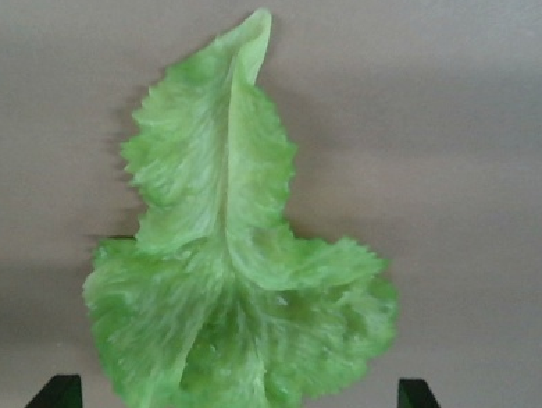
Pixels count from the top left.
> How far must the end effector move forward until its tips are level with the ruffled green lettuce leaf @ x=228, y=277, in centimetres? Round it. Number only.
5
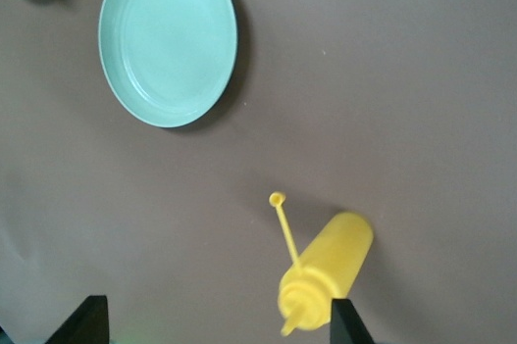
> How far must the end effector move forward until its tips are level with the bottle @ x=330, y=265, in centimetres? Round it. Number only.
12
